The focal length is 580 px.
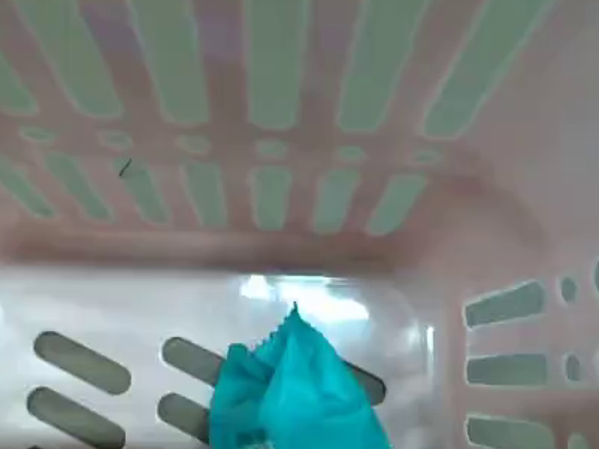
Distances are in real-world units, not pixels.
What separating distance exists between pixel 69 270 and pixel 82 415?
0.154 ft

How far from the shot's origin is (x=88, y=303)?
0.614 feet

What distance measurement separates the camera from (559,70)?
9.3 cm

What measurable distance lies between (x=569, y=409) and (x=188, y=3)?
0.349ft

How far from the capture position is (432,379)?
0.18 metres

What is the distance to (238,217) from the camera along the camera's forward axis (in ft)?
0.55

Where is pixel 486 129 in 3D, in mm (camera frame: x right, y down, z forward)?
(36, -18, 114)

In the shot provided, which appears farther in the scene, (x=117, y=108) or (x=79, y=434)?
(x=79, y=434)

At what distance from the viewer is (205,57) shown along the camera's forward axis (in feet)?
0.32

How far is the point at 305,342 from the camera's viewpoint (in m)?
0.14

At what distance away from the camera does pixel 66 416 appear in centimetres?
17.8

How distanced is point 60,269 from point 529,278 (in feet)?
0.47

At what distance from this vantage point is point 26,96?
0.365 feet

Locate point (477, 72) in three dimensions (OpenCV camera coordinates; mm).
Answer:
(30, -25, 98)

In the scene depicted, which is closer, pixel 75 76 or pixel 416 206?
pixel 75 76

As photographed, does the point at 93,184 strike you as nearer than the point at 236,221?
Yes

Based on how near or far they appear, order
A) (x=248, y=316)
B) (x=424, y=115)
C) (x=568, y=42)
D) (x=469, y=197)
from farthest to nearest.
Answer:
(x=248, y=316), (x=469, y=197), (x=424, y=115), (x=568, y=42)

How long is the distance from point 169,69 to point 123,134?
1.12 inches

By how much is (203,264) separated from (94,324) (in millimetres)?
40

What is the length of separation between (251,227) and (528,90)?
0.10 m

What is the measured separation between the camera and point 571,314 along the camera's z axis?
121mm

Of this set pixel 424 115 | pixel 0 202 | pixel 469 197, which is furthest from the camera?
pixel 0 202

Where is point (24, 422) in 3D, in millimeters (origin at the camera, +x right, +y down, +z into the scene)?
(-86, 62, 176)
